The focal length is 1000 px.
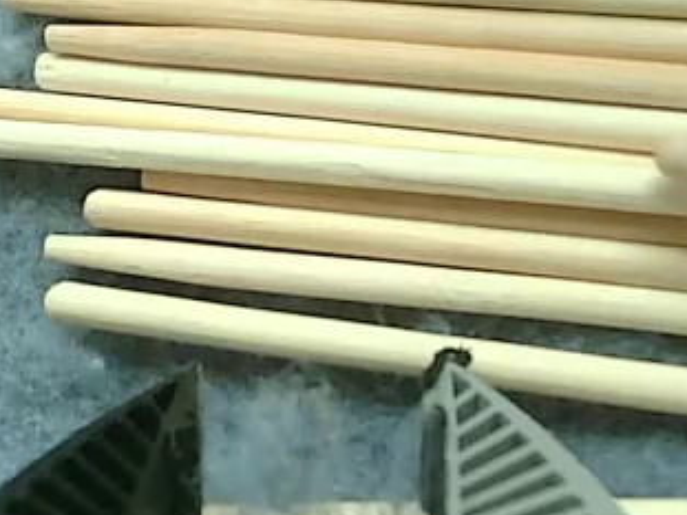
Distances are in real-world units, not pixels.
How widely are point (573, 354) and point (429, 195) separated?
1.08 inches

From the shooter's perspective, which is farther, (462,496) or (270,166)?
(270,166)

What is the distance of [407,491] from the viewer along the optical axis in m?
0.135

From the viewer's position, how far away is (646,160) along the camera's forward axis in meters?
0.130

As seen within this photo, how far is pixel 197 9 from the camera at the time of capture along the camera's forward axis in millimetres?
138

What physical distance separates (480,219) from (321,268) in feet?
0.072

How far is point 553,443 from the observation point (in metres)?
0.108

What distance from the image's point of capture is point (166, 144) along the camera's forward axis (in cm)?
13.5

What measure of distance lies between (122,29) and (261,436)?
0.061 meters

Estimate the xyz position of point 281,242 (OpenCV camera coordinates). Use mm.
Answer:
(-8, -2, 137)

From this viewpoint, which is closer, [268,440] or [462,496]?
[462,496]

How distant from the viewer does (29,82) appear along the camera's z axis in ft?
0.475

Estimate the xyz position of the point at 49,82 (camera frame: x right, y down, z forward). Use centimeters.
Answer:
(-4.3, -2.5, 14.1)

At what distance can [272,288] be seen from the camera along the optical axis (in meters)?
0.136

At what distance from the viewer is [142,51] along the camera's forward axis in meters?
0.139

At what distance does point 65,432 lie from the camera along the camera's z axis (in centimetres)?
14.0

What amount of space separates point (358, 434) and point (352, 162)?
0.037 metres

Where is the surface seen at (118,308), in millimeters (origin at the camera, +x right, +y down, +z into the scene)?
(-31, 7, 135)

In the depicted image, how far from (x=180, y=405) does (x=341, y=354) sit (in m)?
0.025

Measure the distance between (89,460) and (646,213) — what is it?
0.076 metres

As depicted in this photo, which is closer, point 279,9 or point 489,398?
point 489,398
